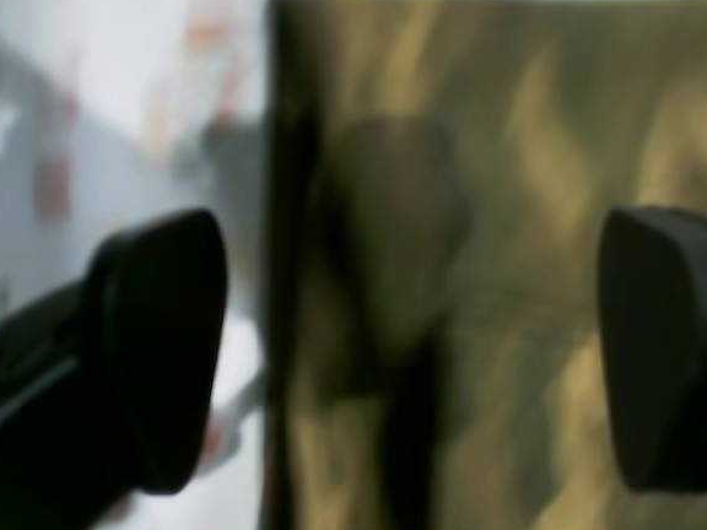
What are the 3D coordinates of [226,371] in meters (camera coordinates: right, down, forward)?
(-0.031, 0.027, 0.169)

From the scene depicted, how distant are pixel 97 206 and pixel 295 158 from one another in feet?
0.153

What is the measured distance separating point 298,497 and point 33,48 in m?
0.123

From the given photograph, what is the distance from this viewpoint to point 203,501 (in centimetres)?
17.0

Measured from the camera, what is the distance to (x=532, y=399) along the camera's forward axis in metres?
0.181

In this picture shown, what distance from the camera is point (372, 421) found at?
0.575ft

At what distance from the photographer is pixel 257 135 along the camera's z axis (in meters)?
0.167

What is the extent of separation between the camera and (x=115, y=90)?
0.530 ft

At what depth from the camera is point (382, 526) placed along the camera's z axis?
0.585ft

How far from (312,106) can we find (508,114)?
5.1 cm

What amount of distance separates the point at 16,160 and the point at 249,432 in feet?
0.271

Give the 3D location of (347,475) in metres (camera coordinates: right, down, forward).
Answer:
(-0.001, 0.056, 0.176)

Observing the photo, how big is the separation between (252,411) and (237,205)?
0.052 metres

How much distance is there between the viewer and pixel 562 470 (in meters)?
0.184

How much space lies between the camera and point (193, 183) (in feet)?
0.541

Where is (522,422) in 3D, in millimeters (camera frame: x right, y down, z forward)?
(48, 44, 181)

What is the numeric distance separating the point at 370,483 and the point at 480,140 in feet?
0.315

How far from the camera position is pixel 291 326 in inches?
6.70
